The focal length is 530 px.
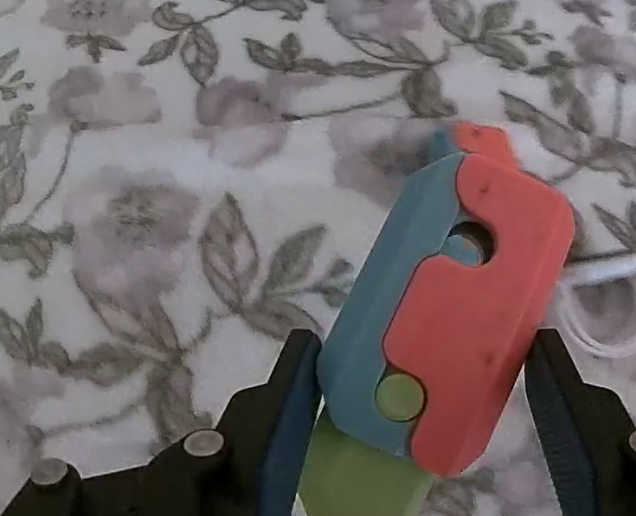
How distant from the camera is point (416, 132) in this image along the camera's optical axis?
0.251 meters

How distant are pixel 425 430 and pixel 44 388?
7.01 inches

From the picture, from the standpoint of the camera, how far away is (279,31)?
0.886 ft

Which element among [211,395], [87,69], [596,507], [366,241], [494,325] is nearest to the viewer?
[596,507]

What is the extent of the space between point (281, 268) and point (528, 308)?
0.447ft

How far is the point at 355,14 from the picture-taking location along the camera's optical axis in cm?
27.6

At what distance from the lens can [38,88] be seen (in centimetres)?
25.4

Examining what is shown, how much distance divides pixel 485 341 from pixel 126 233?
177 millimetres

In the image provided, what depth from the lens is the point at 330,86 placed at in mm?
258

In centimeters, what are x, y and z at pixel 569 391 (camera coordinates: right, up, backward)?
(4.5, -2.6, -8.8)

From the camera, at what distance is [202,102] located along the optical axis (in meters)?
0.253

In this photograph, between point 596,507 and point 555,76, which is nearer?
point 596,507

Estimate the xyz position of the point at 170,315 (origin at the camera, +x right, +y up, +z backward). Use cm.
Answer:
(-6.3, -2.5, -22.1)

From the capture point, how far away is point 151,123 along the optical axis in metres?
0.248

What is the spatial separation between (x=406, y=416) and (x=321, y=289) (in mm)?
125

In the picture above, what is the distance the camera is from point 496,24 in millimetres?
278

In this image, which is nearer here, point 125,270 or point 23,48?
point 125,270
